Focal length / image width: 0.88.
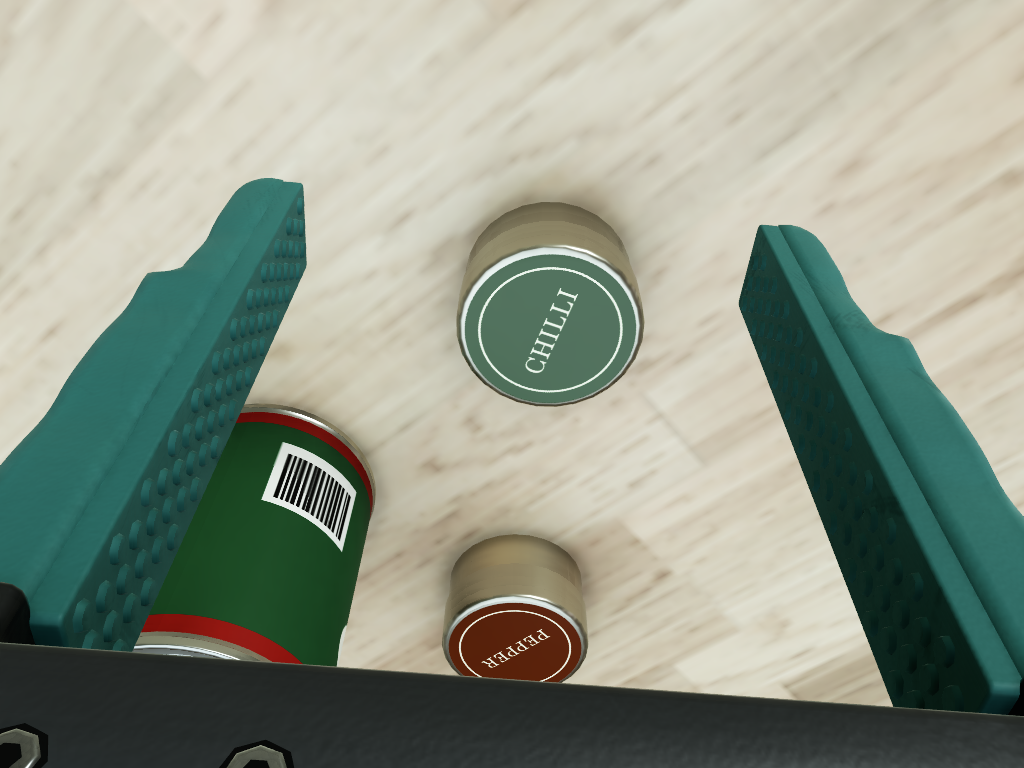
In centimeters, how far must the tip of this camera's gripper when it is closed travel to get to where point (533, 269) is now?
9.0

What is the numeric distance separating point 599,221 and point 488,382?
0.061 metres

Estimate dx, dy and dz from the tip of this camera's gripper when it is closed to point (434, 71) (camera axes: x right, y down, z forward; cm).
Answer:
(-2.5, -6.4, 9.4)

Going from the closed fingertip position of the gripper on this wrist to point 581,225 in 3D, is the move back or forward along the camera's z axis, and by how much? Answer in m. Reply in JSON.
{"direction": "forward", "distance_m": 0.104}

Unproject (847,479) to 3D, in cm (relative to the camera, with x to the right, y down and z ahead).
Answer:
(4.2, 1.2, 11.3)

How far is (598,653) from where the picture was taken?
0.396 meters

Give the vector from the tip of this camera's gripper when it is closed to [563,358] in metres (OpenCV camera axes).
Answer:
(0.012, 0.018, 0.106)

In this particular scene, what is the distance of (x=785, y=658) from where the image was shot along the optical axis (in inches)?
15.58

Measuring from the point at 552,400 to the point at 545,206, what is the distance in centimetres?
6.0

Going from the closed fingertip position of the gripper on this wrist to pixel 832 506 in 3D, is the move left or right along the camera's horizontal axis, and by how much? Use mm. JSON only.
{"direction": "right", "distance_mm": 39}

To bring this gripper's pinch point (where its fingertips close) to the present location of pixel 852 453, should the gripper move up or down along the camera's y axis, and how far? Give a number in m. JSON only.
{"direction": "down", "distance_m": 0.034}

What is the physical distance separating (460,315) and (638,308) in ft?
0.170

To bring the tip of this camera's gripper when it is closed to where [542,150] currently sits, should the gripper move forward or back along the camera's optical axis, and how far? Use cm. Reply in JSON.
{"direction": "forward", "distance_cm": 10.6}

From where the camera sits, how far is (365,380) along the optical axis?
0.319m

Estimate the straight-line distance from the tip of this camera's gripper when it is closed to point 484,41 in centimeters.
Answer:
11.5

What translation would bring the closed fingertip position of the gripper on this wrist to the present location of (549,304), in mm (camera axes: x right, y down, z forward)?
(8, 2, 96)

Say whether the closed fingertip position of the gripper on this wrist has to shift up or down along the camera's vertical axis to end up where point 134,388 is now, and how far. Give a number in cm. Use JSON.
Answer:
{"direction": "down", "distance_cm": 2.6}

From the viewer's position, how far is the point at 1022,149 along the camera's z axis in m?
0.270

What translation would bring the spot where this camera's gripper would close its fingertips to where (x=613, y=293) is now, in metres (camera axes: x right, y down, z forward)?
(0.026, 0.000, 0.094)

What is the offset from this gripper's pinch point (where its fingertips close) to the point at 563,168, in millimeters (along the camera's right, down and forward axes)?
(13, -40, 109)
